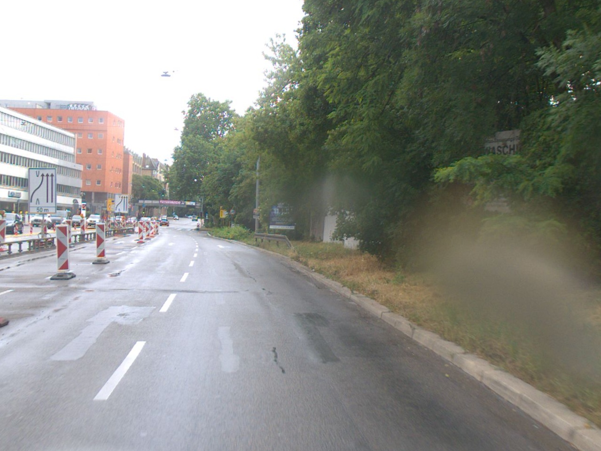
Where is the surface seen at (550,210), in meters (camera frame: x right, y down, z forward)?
(4.13, -0.23, 12.79)

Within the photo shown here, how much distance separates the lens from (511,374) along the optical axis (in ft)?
23.7

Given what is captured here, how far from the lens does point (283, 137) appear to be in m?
28.9

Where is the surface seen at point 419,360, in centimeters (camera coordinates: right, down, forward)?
(134, 145, 867)

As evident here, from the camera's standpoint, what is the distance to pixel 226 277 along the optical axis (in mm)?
19542

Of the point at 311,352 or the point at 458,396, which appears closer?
the point at 458,396

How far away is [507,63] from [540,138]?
2105 mm

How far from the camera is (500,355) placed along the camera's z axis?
26.9ft

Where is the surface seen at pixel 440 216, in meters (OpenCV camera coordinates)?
(3.23, -0.21, 17.82)

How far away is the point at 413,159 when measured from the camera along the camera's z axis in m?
17.8

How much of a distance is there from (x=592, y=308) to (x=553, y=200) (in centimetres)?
276

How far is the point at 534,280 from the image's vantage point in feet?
41.9

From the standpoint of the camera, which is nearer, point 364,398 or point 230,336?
point 364,398

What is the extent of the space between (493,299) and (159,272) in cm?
1121

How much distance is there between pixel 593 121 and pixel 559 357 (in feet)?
17.6

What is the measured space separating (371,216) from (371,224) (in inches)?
31.4

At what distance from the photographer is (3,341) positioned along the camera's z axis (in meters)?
8.98

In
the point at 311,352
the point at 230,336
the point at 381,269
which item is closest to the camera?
the point at 311,352

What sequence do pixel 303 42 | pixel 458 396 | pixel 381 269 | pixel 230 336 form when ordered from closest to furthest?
pixel 458 396, pixel 230 336, pixel 303 42, pixel 381 269

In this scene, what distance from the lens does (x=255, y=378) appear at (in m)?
7.32

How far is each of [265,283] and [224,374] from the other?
34.6 feet

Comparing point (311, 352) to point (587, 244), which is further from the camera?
point (587, 244)

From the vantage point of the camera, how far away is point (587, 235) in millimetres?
12611
